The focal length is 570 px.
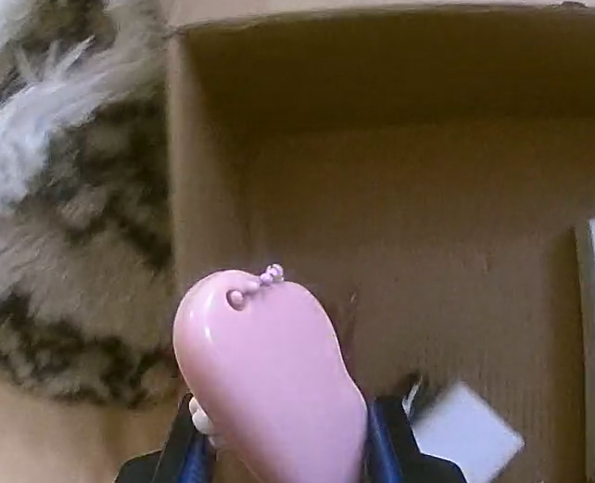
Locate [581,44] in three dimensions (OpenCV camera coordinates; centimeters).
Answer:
(9.8, -6.9, 17.2)

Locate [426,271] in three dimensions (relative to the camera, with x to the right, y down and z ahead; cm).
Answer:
(5.7, 1.3, 24.6)

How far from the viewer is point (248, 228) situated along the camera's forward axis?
25.2cm

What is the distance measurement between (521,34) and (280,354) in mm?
133

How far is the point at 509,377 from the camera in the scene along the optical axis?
0.773 ft

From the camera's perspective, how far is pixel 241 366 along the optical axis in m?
0.093

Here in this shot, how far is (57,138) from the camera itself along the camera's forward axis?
21.5cm

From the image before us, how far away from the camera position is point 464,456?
210 millimetres

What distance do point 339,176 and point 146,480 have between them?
18.9 cm

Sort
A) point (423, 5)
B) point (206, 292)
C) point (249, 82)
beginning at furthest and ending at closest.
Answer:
point (249, 82)
point (423, 5)
point (206, 292)

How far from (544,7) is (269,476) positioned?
0.491ft

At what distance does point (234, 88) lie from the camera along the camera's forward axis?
200 millimetres

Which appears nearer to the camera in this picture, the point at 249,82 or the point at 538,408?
the point at 249,82

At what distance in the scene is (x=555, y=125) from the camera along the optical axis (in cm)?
24.9

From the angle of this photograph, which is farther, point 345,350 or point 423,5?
point 345,350

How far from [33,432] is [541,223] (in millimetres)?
267

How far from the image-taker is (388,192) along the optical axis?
0.252 meters

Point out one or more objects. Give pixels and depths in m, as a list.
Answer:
- pink egg-shaped case [267, 372]: 0.097 m
- open cardboard box [482, 92]: 0.218 m
